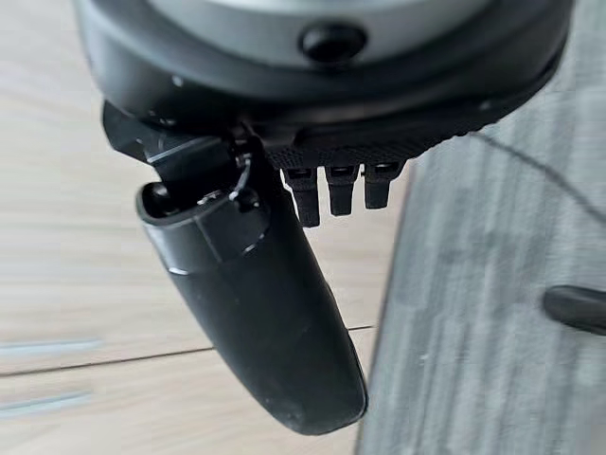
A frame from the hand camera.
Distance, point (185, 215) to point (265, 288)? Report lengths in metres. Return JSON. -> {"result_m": 0.024}
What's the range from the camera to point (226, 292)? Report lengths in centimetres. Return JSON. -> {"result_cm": 6.5}
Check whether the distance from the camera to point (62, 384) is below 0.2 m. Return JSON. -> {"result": false}
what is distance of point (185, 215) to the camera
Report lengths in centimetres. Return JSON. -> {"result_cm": 5.8}
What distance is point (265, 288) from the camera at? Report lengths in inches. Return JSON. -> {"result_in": 2.6}
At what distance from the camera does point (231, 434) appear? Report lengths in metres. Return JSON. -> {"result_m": 0.459}
